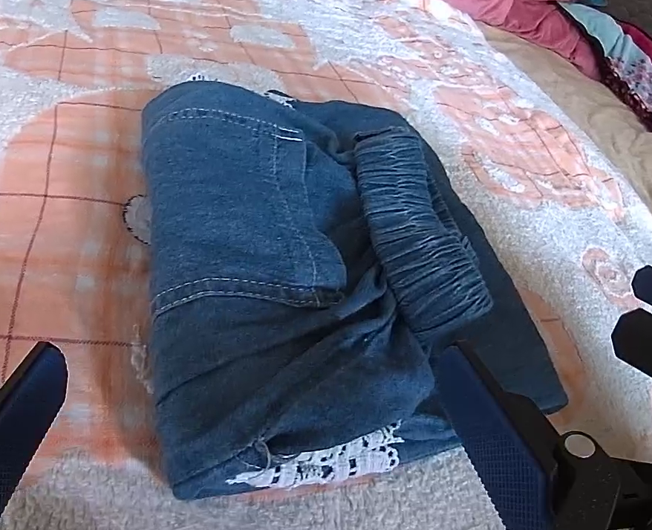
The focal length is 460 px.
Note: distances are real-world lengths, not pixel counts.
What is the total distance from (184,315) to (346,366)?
0.166ft

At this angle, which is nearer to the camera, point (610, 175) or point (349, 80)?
point (349, 80)

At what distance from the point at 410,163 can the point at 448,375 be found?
0.116 meters

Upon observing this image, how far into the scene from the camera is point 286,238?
0.160 m

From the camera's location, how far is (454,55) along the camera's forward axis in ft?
1.738

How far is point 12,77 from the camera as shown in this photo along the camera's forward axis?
225 mm

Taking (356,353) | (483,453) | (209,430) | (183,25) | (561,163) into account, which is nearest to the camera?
(483,453)

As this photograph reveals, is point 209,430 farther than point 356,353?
No

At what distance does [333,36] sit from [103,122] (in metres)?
0.286

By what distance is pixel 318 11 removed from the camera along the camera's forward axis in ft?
1.578

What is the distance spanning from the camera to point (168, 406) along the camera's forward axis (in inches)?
4.81

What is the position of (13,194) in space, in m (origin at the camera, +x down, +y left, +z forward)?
(-0.032, 0.148, 0.180)

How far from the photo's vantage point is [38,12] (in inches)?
11.24

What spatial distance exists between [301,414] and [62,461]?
0.081m

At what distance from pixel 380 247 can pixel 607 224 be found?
0.333m

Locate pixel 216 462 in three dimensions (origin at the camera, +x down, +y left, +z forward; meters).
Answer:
(0.055, 0.028, 0.116)

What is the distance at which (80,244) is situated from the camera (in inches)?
7.10

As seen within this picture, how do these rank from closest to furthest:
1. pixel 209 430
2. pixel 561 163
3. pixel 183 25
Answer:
1. pixel 209 430
2. pixel 183 25
3. pixel 561 163

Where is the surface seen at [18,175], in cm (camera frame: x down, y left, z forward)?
(-4.3, 15.1, 18.7)

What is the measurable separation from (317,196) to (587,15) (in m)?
1.177

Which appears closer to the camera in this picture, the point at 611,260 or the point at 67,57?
the point at 67,57

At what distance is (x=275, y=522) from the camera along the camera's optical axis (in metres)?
0.141

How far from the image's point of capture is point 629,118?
81.2 centimetres
